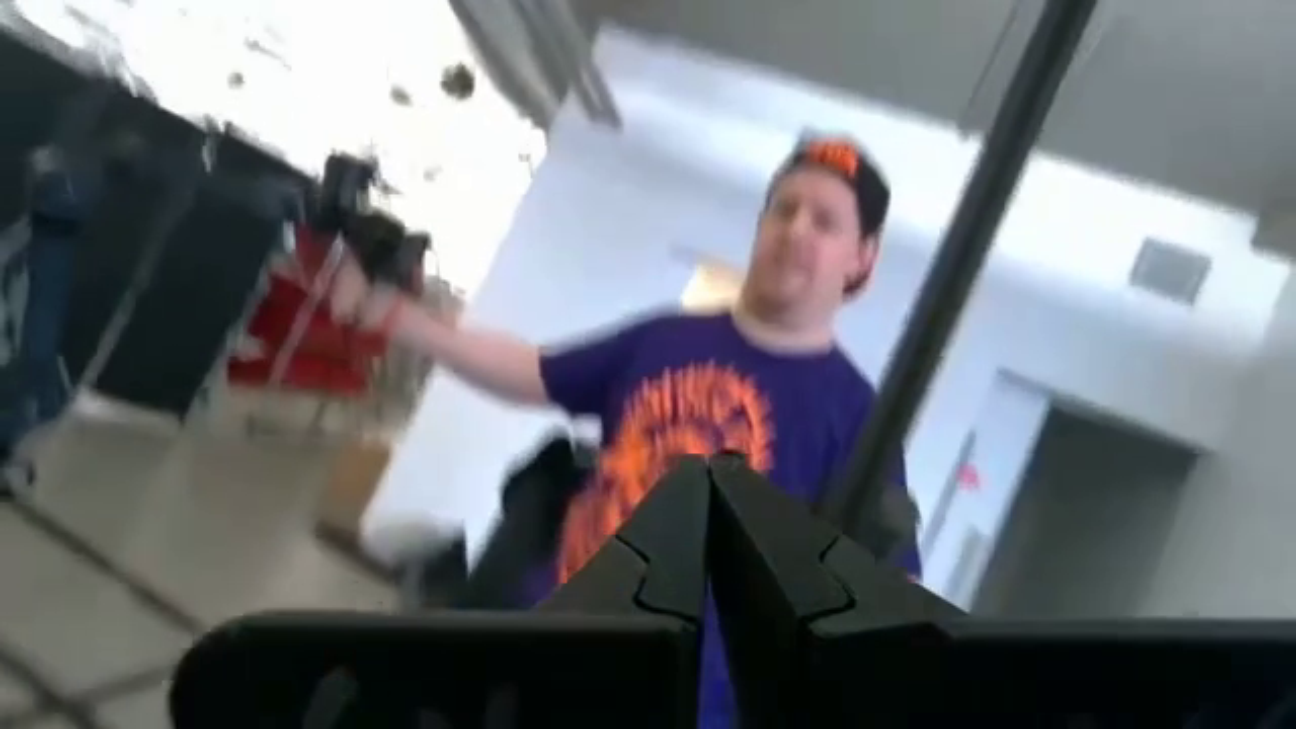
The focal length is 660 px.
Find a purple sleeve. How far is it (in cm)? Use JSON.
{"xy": [582, 367], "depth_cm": 107.2}
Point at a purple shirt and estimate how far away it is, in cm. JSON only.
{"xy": [691, 393], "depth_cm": 97.4}
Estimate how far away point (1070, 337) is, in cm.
306.5
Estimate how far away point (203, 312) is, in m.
3.361
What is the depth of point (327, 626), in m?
0.034
